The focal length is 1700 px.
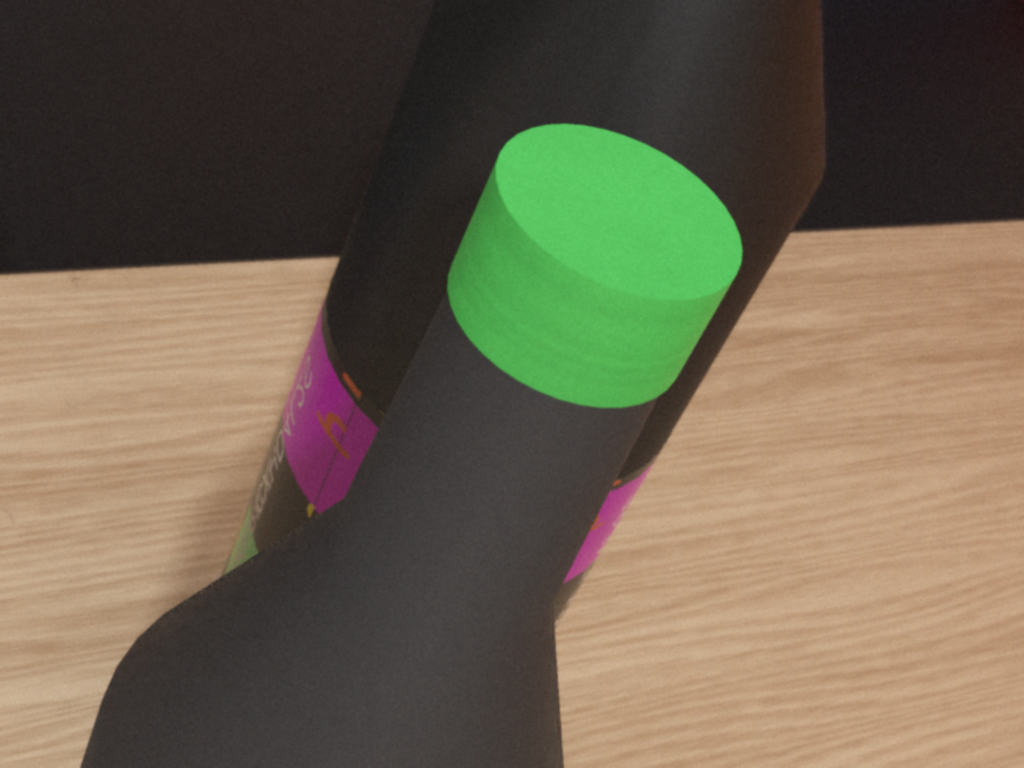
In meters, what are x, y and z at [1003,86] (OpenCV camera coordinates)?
(0.831, -0.503, 2.871)

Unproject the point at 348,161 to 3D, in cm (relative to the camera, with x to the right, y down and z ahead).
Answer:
(-10.4, -14.2, 108.4)

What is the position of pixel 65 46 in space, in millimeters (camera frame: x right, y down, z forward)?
(-243, -183, 922)

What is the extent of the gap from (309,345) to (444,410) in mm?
204

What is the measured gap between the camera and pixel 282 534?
0.412 m

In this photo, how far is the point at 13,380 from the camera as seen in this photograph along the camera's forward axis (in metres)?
0.550

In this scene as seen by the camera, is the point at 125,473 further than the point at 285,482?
Yes

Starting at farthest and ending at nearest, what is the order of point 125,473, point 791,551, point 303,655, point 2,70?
point 2,70, point 791,551, point 125,473, point 303,655

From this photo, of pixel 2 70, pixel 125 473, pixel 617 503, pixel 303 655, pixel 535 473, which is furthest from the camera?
pixel 2 70

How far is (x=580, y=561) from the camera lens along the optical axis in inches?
15.99

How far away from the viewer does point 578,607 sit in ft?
1.858

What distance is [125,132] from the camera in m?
0.985

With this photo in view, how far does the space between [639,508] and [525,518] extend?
41.0 cm

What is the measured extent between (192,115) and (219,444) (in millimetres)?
480

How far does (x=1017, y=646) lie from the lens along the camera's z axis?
0.630 metres

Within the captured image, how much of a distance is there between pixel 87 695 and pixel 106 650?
1.7 cm

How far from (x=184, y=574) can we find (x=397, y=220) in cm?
20.6

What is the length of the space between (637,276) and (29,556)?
1.188 feet

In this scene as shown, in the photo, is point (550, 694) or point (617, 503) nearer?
point (550, 694)

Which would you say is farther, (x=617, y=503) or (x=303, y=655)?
(x=617, y=503)

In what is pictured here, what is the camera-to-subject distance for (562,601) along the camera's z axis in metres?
0.420

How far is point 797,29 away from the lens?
0.322 meters

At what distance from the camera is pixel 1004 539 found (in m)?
0.673
